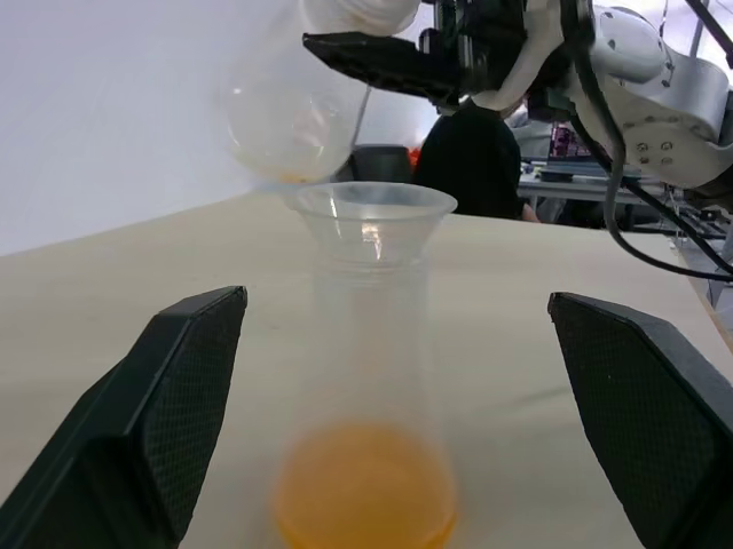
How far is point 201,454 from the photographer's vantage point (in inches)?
2.93

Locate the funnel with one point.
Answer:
[377,217]

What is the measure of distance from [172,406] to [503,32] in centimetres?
22.0

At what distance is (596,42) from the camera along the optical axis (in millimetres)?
209

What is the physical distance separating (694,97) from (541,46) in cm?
9.1

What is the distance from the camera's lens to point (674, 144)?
243 mm

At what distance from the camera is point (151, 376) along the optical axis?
2.46 inches

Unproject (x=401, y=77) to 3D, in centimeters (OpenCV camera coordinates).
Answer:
(1.7, -10.0, 22.4)

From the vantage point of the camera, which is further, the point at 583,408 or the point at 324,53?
the point at 324,53

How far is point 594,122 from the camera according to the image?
232 millimetres

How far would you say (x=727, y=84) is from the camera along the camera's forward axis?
23.7cm

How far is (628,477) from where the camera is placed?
72mm

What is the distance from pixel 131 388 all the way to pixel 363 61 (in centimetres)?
19.8

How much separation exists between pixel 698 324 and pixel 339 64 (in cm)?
44.4

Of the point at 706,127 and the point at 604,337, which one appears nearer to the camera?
the point at 604,337

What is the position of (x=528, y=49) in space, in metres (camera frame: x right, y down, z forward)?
(0.077, -0.109, 0.213)

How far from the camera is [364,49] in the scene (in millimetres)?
213

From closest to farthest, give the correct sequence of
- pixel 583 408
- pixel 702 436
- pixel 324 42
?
1. pixel 702 436
2. pixel 583 408
3. pixel 324 42
